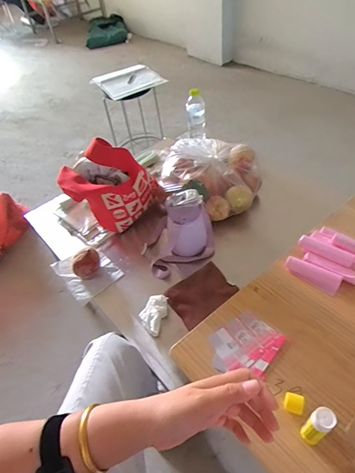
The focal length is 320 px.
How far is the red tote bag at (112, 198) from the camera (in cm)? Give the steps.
Edge pixels: (62, 166), (126, 230)
Actual size ~ 26.3 cm
Size in pixels = sqrt((126 - 62)**2 + (230 - 166)**2) = 91 px
Distance = focal length * actual size / size in pixels = 320 * 26.3 / 91 = 92.5 cm
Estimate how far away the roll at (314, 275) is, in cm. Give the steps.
Edge pixels: (286, 260), (339, 287)
Actual size ~ 13.5 cm
Size in pixels = sqrt((339 - 286)**2 + (287 - 260)**2) = 59 px
Distance = focal length * actual size / size in pixels = 320 * 13.5 / 59 = 73.2 cm
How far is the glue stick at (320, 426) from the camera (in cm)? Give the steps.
Edge pixels: (303, 440), (332, 411)
Actual size ~ 6.4 cm
Size in pixels = sqrt((332 - 303)**2 + (440 - 411)**2) = 41 px
Distance = focal length * actual size / size in pixels = 320 * 6.4 / 41 = 50.0 cm
